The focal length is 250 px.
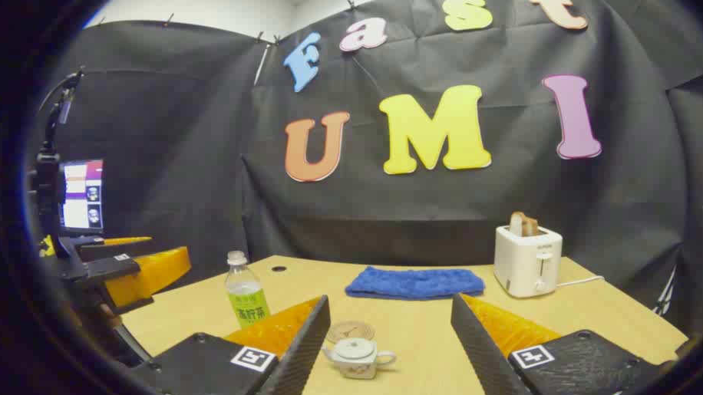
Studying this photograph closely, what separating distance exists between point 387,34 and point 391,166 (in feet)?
2.27

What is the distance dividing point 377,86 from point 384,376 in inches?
38.80

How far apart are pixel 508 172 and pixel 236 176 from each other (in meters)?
1.17

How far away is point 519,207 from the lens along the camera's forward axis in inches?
23.37

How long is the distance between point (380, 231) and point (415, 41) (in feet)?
2.80

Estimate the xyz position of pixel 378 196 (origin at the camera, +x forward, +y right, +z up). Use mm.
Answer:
(835, 92, 3)

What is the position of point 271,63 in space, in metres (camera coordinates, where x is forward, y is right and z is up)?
(1.260, -0.535, 0.920)

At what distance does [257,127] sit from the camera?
1178mm

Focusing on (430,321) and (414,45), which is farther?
(414,45)

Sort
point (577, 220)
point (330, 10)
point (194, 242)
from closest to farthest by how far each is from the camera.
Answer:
point (577, 220) → point (194, 242) → point (330, 10)

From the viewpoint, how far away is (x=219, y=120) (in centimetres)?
110.4

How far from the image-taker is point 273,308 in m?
0.53

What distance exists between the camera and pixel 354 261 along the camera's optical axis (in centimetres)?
88.9

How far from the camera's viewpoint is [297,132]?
1.06 meters

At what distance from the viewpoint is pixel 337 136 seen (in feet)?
3.10

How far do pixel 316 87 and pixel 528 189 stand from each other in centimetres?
99.3

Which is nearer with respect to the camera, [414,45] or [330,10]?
[414,45]

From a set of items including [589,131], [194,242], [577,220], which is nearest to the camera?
[589,131]

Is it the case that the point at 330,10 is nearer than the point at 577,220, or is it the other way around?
the point at 577,220

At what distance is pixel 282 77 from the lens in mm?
1181

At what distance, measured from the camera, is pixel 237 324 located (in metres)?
0.45

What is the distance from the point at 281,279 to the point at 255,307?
1.465 feet

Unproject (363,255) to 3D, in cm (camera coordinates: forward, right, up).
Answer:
(86.7, 3.9, -23.8)
